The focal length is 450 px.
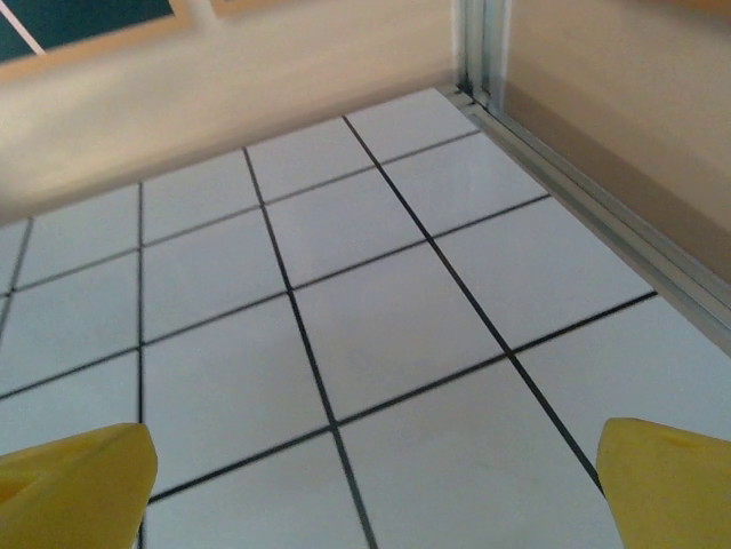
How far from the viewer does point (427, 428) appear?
220mm

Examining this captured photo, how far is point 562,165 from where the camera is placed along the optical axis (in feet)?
1.296

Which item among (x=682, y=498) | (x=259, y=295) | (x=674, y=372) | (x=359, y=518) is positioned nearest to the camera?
(x=682, y=498)

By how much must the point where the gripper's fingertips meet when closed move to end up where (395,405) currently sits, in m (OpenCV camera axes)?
(0.014, 0.030, 0.138)

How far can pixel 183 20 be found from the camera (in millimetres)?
371

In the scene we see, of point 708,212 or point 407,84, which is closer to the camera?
point 708,212

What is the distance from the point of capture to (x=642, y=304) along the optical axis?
24.8 cm

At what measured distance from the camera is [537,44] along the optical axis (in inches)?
15.75

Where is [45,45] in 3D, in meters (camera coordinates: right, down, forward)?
(-0.252, -0.184, 0.352)

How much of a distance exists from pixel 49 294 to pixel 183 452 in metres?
0.188

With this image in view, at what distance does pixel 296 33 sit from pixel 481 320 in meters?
0.317

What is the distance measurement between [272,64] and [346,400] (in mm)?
329

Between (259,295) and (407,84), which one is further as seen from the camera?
(407,84)

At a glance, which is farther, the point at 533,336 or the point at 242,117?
the point at 242,117

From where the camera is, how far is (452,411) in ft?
0.734

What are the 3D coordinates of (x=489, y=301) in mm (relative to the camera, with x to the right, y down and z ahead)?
(73, 13, 265)

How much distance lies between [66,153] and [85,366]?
232 mm

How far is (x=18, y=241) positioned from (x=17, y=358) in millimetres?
139

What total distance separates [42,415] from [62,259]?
0.146 m

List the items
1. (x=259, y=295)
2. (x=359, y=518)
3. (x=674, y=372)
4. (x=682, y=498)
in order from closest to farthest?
1. (x=682, y=498)
2. (x=359, y=518)
3. (x=674, y=372)
4. (x=259, y=295)

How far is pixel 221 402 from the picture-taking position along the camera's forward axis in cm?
24.8

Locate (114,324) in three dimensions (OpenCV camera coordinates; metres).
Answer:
(-0.167, 0.030, 0.300)

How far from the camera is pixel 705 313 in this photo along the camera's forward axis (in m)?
0.245

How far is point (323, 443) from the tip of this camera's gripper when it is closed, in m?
0.140

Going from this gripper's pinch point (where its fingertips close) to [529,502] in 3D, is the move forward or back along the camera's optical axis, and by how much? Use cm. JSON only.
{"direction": "forward", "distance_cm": 9.8}

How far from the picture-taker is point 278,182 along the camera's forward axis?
38.0 cm

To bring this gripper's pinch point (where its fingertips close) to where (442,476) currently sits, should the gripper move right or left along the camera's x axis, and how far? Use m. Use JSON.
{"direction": "right", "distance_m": 0.033}
